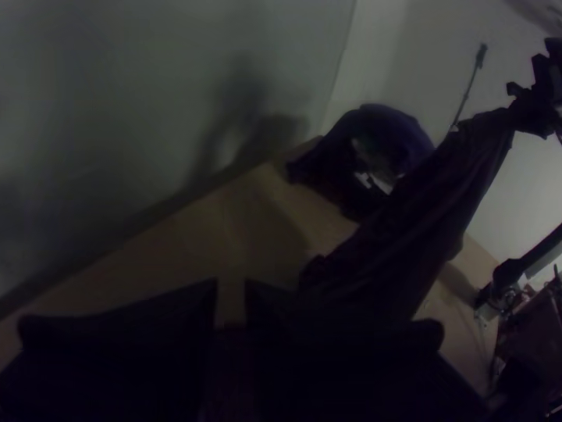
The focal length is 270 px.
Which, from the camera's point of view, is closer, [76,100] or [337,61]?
[76,100]

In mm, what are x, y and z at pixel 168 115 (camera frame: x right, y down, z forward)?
(-222, -197, 488)

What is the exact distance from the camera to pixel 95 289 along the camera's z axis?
1.089 ft

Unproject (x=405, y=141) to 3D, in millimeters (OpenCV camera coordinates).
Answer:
(266, -144, 511)

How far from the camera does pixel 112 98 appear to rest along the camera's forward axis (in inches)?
14.14

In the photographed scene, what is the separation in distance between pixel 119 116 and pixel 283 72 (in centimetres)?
50.8

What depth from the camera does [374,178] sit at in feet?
1.861

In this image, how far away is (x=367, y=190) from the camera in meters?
0.560

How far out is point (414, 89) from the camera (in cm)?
159.1

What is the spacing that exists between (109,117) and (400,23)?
6.077 ft

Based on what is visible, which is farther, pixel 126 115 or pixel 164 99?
pixel 164 99

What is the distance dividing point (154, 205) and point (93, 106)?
0.307m

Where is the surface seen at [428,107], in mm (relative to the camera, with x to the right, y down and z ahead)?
(1051, -700, 1573)

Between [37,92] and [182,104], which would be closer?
[37,92]

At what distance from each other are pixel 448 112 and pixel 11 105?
6.588ft

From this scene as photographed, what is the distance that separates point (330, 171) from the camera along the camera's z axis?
0.593 meters

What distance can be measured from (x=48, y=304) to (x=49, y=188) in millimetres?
201

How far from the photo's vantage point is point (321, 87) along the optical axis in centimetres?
97.5

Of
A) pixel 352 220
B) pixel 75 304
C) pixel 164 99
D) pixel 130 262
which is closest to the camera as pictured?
pixel 75 304

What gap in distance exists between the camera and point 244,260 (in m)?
0.454

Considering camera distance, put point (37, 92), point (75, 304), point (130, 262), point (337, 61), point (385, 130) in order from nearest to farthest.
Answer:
point (37, 92) < point (75, 304) < point (130, 262) < point (385, 130) < point (337, 61)

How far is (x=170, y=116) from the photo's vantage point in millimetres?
494

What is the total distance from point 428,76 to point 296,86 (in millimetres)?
1268
